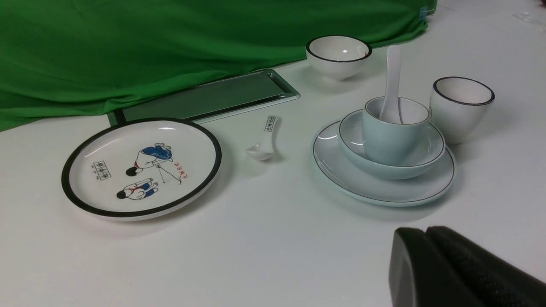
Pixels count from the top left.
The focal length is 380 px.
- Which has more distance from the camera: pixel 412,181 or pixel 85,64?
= pixel 85,64
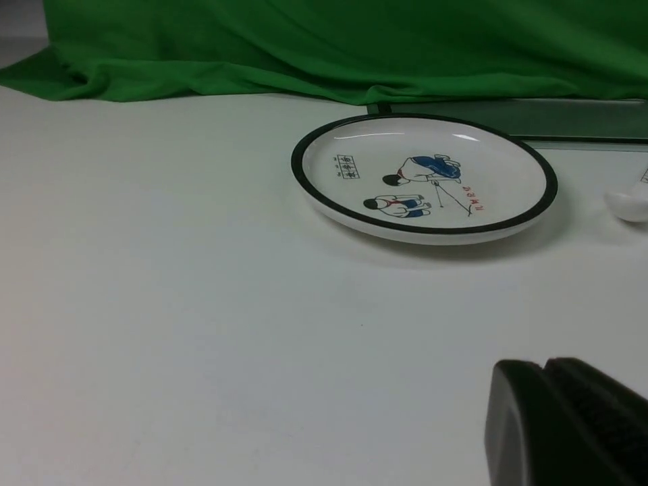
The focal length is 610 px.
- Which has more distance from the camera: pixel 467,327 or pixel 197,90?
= pixel 197,90
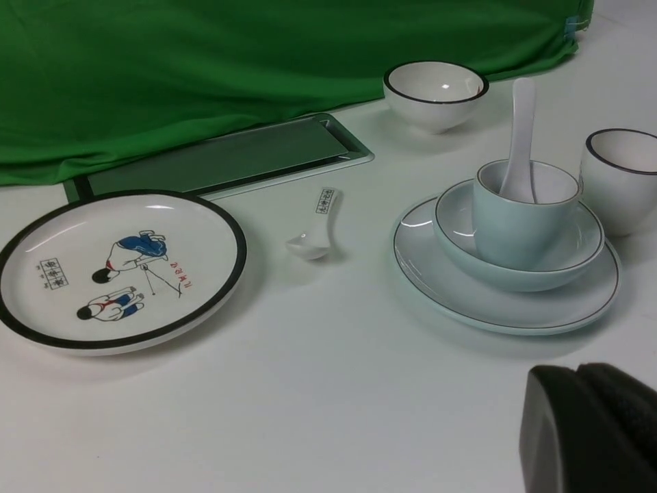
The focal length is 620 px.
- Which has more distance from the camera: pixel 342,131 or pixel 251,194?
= pixel 342,131
